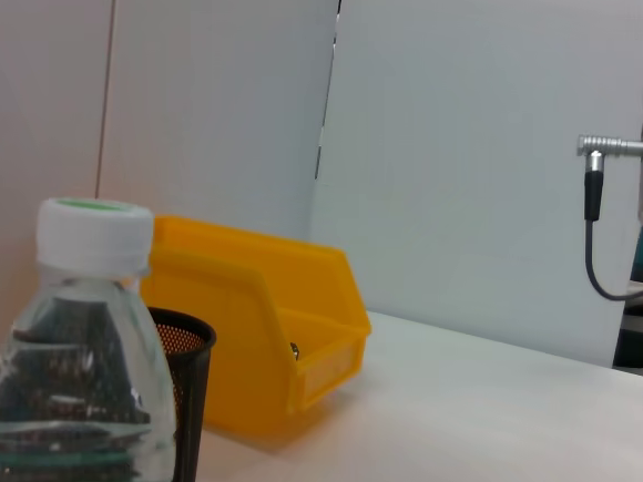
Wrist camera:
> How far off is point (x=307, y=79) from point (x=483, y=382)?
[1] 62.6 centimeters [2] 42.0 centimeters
2
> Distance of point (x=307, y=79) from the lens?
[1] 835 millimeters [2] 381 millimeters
1
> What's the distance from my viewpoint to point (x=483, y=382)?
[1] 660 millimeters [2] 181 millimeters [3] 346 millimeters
1
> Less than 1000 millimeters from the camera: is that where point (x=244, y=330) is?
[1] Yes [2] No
1
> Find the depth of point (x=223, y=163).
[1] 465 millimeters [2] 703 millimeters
2
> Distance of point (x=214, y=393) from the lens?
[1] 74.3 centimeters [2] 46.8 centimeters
2
